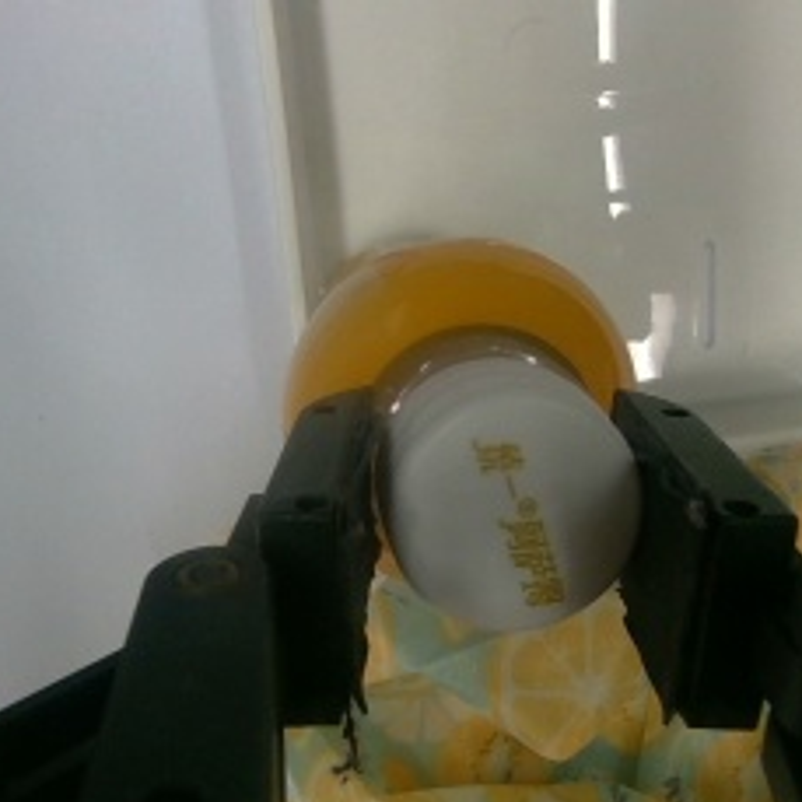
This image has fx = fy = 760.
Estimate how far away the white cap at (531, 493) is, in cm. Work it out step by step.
Physical span ≈ 3.1 cm
Edge pixels: (383, 493), (639, 493)
Apparent span = 639 - 383 = 256 px
Depth = focal length · physical span / apparent span = 760 · 3.1 / 256 = 9.2 cm
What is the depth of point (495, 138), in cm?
23.3
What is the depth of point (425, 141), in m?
0.232
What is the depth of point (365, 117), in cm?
22.9
